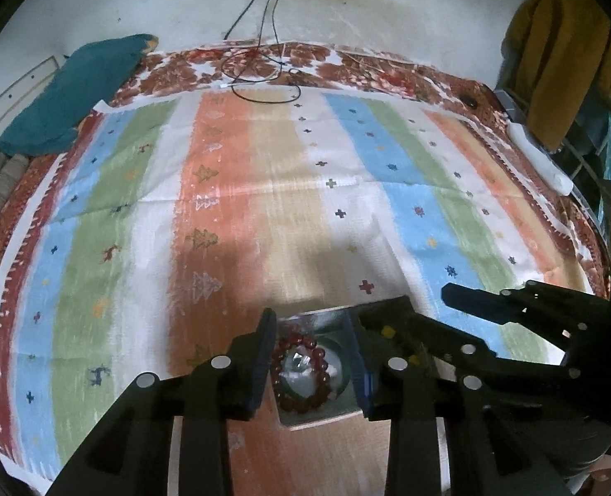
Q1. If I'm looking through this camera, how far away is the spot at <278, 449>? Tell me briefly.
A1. The camera is 18.1 cm from the spot at <278, 449>.

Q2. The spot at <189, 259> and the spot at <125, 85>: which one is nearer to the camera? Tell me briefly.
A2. The closer one is the spot at <189, 259>.

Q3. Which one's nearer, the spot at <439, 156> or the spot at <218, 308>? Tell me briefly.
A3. Closer: the spot at <218, 308>

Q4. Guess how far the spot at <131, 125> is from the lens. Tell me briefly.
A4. Looks like 45.1 cm.

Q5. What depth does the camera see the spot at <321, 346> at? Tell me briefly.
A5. Depth: 25.1 cm.

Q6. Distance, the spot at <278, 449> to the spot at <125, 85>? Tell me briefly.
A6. Just about 99.7 cm.

